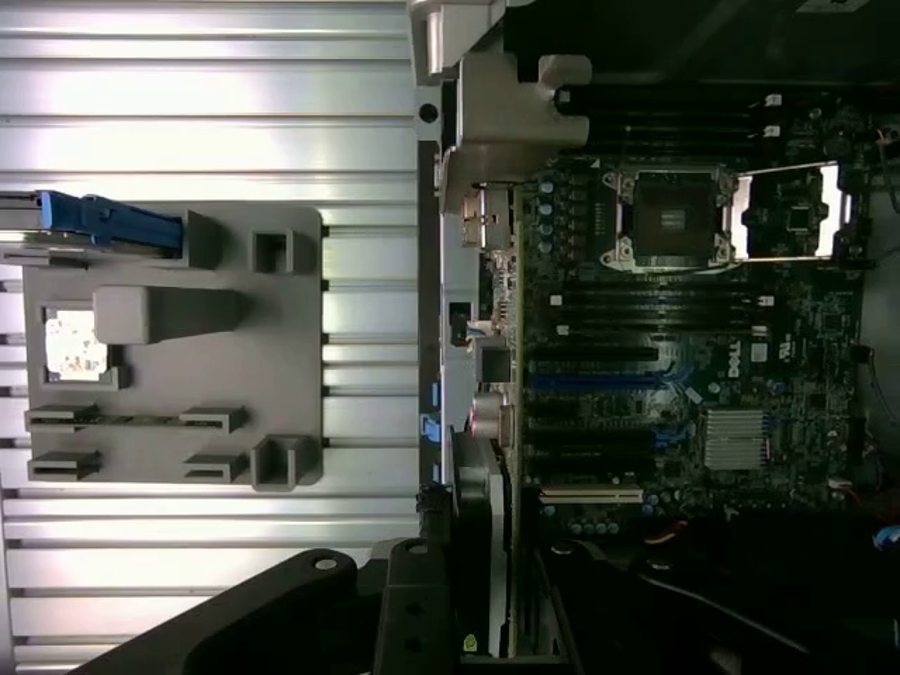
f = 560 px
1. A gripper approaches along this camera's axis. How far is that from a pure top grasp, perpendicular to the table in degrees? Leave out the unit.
5
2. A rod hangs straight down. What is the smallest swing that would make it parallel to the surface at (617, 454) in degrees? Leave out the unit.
88
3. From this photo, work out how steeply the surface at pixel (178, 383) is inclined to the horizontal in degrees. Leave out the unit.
3
